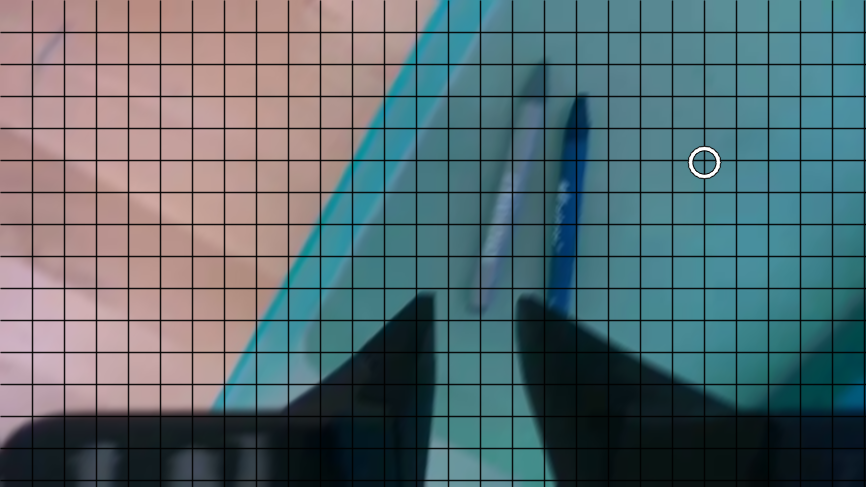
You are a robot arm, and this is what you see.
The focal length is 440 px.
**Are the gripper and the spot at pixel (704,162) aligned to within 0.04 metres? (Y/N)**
N

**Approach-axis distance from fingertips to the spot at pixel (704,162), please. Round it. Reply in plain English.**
The axial distance from the jaws to the spot at pixel (704,162) is 0.06 metres.

